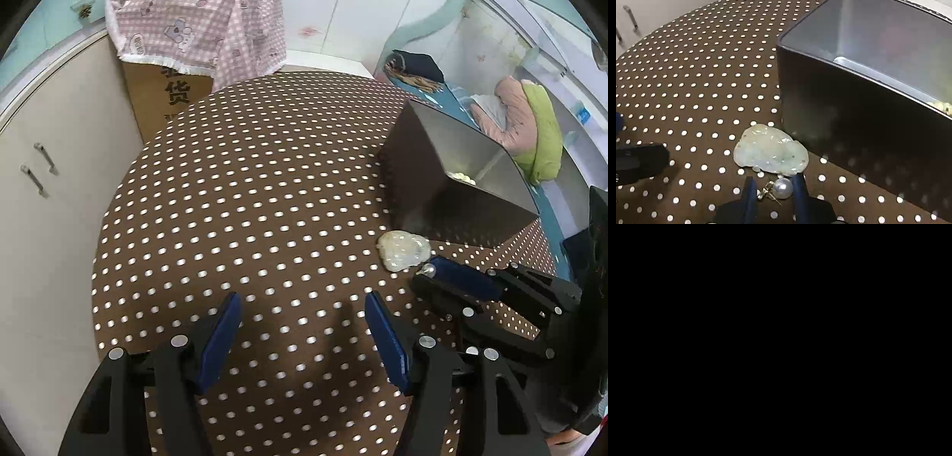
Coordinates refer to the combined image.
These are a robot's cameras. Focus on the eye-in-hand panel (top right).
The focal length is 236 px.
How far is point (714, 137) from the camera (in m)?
0.153
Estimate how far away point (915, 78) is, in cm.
15.7
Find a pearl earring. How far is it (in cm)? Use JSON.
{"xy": [782, 188], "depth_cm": 12.1}
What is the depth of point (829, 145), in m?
0.126
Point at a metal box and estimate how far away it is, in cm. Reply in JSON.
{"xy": [910, 119], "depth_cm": 7.8}
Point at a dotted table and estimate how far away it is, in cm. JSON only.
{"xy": [686, 88], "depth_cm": 18.4}
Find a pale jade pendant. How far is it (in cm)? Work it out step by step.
Pixel: (771, 150)
Edge pixels: (738, 141), (808, 161)
Span in the image = √((808 − 738)² + (161 − 141)²) = 73 px
Actual span ≈ 4.3 cm
Depth = focal length × actual span / span in the image = 236 × 4.3 / 73 = 13.9 cm
